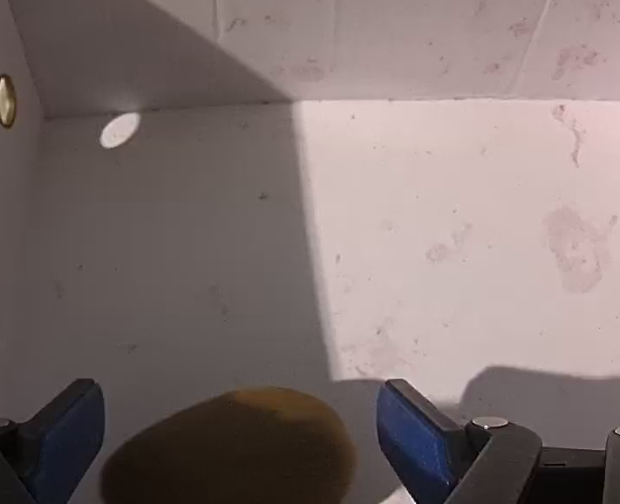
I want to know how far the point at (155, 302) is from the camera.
21.3 cm from the camera.

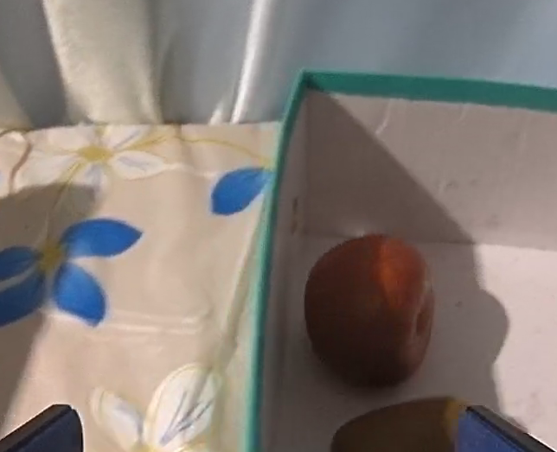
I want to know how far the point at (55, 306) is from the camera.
33.4 cm from the camera.

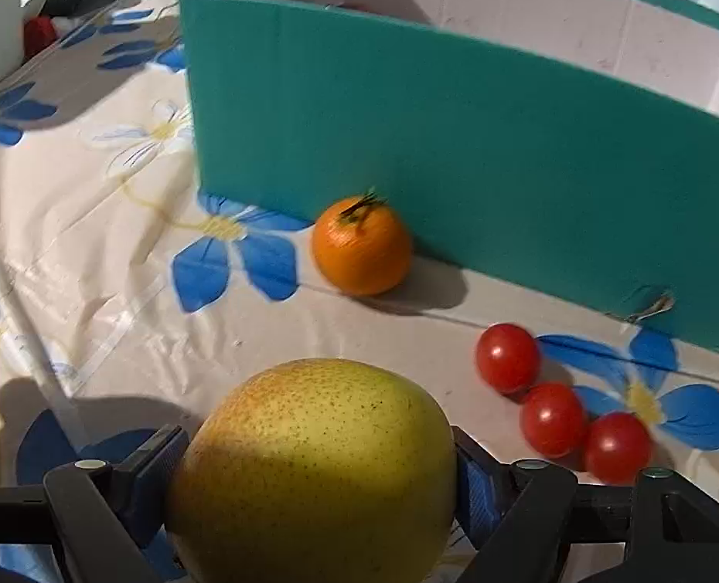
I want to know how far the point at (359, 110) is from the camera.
22.1 cm from the camera.

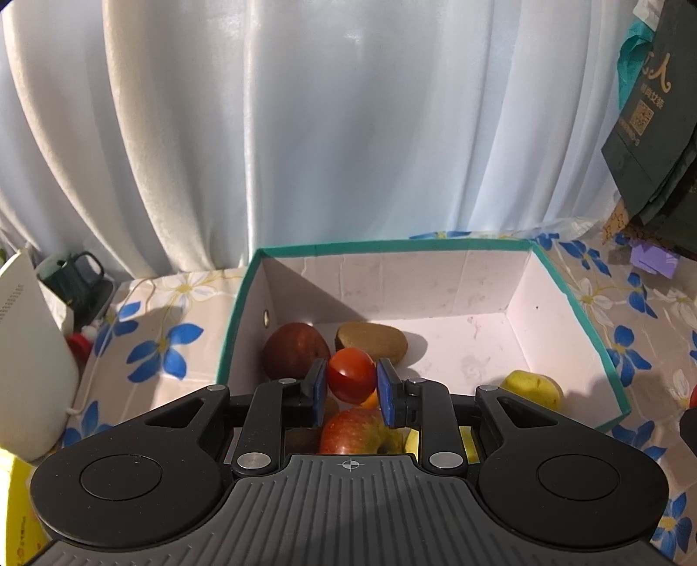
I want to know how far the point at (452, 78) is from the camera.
32.8 cm from the camera.

